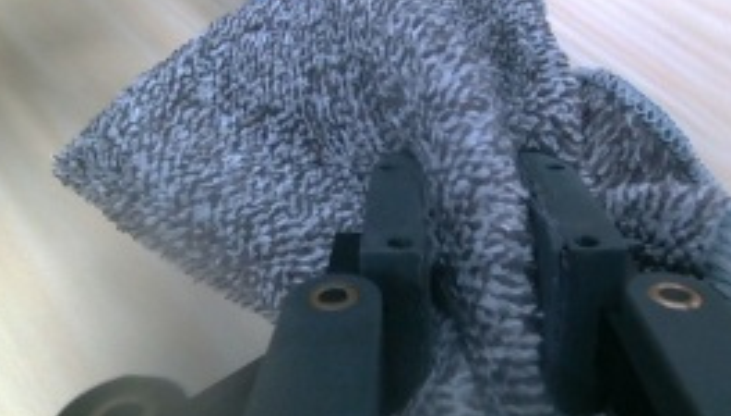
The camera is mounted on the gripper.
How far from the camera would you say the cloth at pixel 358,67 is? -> 4.0 in
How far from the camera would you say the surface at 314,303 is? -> 2.6 in
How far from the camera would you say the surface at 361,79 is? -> 4.0 in
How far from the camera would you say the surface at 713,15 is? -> 8.4 in
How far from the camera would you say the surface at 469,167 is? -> 3.4 in
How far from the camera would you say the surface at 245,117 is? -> 4.2 in
